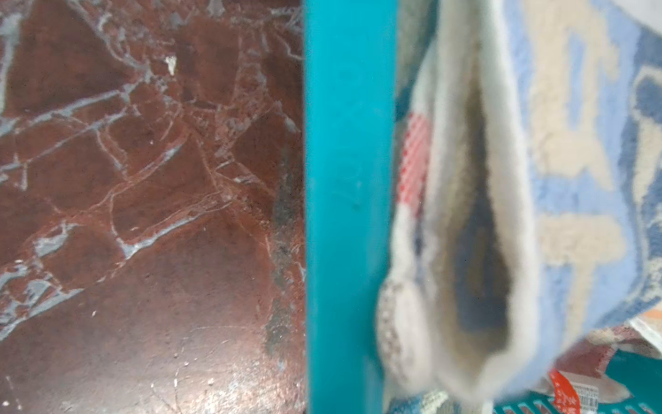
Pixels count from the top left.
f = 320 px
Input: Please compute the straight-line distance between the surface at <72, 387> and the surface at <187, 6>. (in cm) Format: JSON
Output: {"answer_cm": 16.0}
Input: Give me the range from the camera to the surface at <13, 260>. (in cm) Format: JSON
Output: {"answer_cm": 13.0}
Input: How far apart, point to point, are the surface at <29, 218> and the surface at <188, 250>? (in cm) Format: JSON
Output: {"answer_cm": 6.0}
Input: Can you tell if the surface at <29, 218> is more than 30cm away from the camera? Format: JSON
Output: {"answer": false}
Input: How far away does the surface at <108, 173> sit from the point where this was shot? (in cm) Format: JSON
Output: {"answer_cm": 13.5}
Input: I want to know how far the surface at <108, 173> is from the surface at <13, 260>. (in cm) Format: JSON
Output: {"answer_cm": 4.9}
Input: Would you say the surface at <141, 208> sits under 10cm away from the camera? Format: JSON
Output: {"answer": false}
